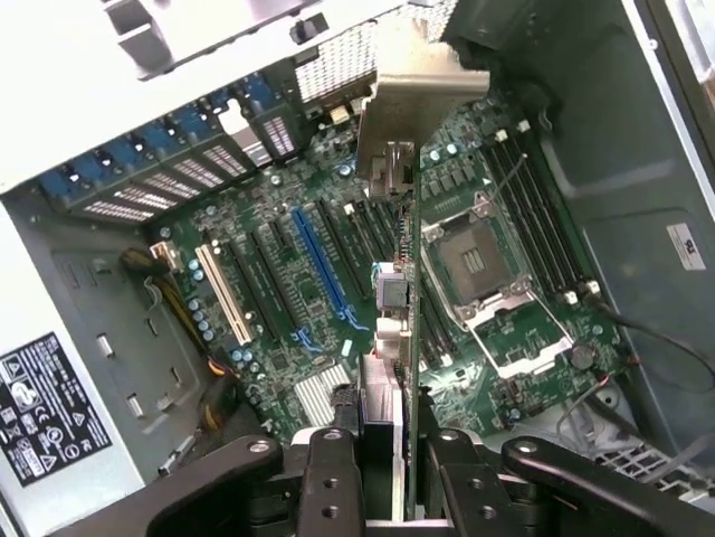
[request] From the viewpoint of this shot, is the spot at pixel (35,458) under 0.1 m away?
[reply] no
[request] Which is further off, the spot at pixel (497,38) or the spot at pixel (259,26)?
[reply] spot at pixel (259,26)
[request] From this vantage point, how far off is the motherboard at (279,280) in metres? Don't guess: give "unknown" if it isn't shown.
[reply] 0.363
